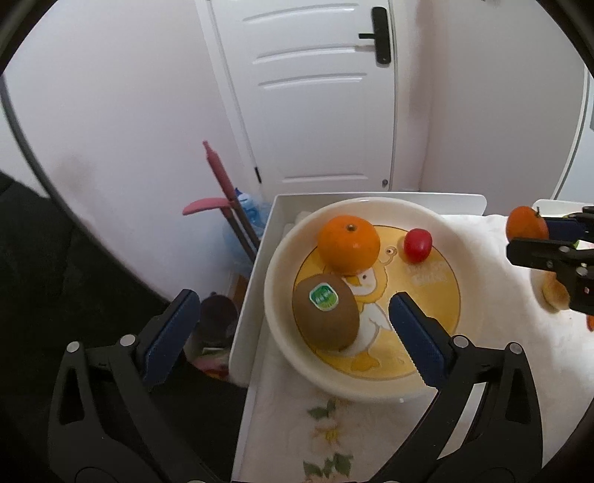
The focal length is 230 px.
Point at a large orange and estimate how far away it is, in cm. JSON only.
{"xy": [349, 243], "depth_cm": 18.4}
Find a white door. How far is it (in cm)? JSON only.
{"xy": [319, 93], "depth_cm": 89.9}
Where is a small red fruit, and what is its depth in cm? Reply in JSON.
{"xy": [418, 245], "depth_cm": 19.2}
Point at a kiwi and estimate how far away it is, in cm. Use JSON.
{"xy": [326, 312], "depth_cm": 15.0}
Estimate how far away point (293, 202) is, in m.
0.26
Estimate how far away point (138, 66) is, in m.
0.42
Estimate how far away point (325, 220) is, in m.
0.23
